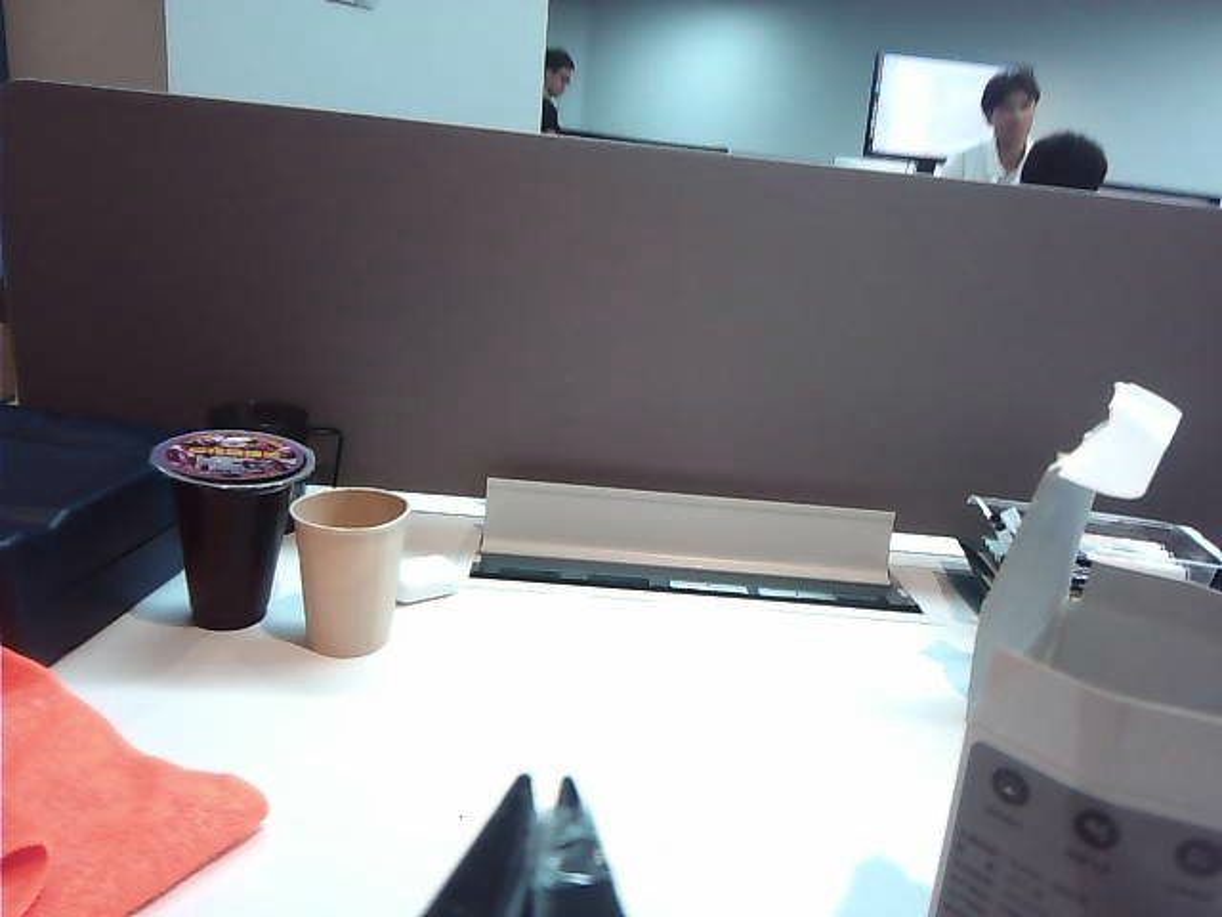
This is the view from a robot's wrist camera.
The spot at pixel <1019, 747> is 0.158 m above the tabletop.
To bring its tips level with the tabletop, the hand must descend 0.234 m.
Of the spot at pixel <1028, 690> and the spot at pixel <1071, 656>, the spot at pixel <1028, 690> is higher.
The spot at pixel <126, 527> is 0.062 m above the tabletop.
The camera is 0.298 m above the tabletop.
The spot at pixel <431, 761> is 0.000 m above the tabletop.
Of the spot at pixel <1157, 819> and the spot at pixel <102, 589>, the spot at pixel <1157, 819> is higher.
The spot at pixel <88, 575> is 0.045 m above the tabletop.
